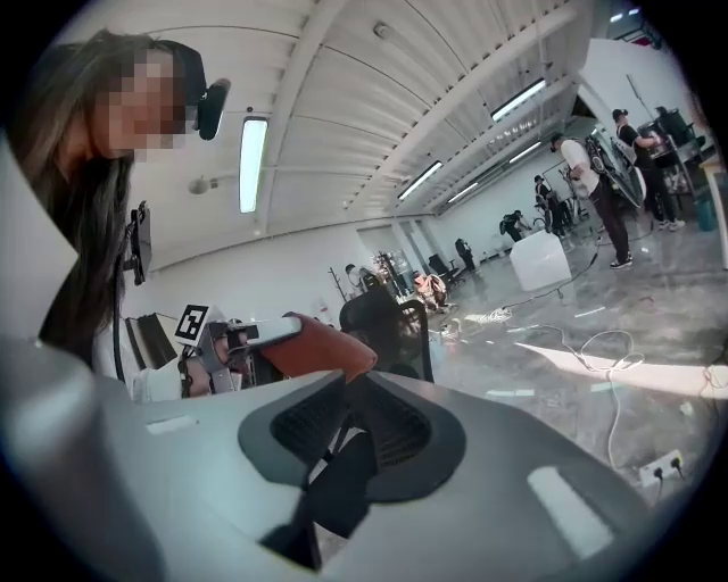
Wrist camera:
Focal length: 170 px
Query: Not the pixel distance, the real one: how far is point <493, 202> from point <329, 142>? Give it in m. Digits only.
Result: 4.94
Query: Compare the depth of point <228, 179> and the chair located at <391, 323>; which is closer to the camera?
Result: chair located at <391, 323>
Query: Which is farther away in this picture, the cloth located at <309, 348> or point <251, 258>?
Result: point <251, 258>
